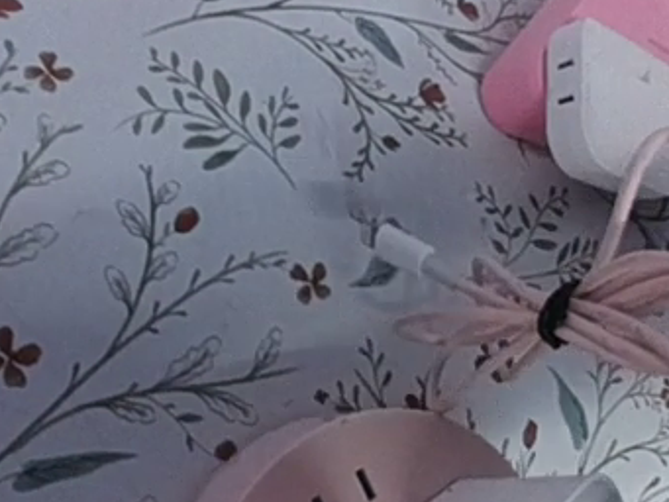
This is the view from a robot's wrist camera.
Q1. Please report the distance between the lens and point (x=112, y=65). (in centimetres)
A1. 17.4 cm

Q2. Is point (x=269, y=191) nearer the camera than point (x=89, y=340), or is it the reverse?
A2. point (x=89, y=340)

Q3. Looking at this photo, what's the depth of point (x=36, y=112)? (in centimetres)
A3. 16.0 cm

